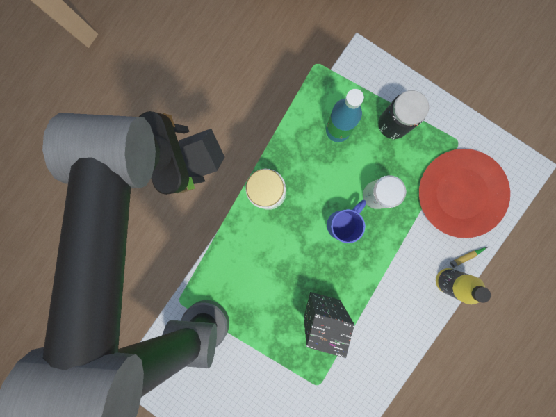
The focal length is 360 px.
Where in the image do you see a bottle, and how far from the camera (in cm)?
(462, 286), 72.0 cm

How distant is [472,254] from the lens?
2.692ft

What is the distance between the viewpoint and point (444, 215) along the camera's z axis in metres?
0.833

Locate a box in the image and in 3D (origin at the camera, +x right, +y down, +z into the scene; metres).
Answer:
(201, 153), at (-0.136, -0.097, 0.636)

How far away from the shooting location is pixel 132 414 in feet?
1.147

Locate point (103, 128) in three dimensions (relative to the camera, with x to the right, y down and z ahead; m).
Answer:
(-0.191, -0.087, 0.389)

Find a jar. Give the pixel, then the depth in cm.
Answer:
[266,189], 73.7 cm

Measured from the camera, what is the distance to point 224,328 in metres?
0.820

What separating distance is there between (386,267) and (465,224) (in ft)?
0.686

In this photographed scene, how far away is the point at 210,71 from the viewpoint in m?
1.644

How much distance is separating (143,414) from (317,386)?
1165mm

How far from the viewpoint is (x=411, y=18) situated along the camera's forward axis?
5.287 feet

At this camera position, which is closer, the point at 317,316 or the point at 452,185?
the point at 317,316

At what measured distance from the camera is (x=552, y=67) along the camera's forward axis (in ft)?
5.182

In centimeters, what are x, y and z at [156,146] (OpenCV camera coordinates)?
(-16.4, -8.3, 47.9)

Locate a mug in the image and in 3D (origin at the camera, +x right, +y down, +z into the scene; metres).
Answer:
[347,224], at (0.164, 0.037, 0.845)

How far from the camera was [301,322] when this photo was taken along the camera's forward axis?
0.848m

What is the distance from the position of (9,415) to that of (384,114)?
2.536ft

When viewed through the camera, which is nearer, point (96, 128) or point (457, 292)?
point (96, 128)

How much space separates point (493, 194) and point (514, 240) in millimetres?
931

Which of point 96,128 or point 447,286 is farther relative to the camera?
point 447,286
